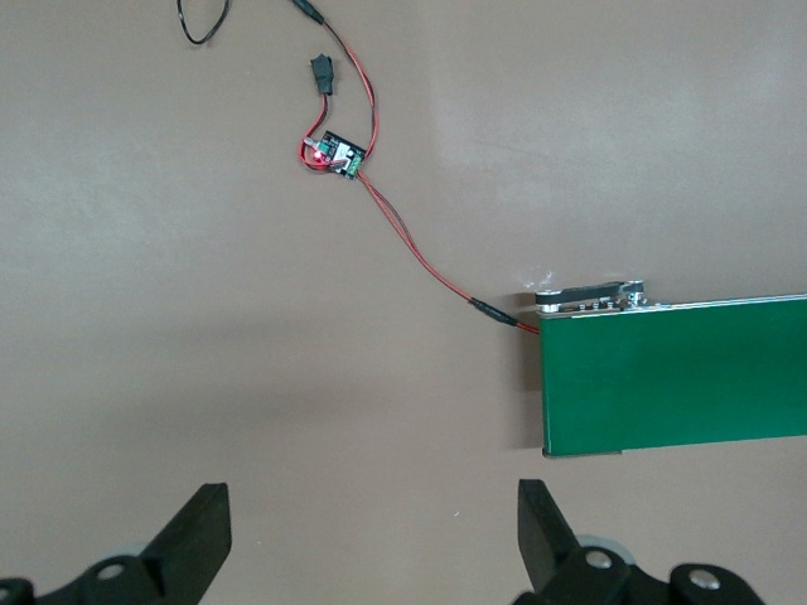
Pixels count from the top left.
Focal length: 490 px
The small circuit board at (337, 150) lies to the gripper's left.
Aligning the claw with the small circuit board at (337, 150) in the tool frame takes 7 centimetres left and 20 centimetres up.
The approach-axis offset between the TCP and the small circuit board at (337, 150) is 38 centimetres.
